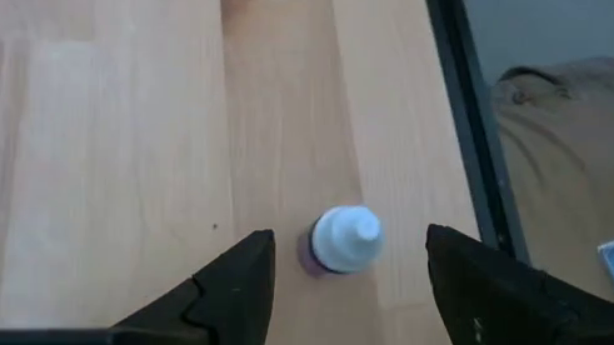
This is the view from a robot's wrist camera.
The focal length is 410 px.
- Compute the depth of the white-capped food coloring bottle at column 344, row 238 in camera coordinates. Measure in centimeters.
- 10.7 cm
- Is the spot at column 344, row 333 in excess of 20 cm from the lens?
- No
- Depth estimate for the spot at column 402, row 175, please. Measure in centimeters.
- 15.5 cm
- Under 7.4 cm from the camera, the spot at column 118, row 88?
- No
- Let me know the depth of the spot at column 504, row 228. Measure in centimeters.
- 15.8 cm
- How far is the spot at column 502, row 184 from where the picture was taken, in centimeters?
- 16.3 cm
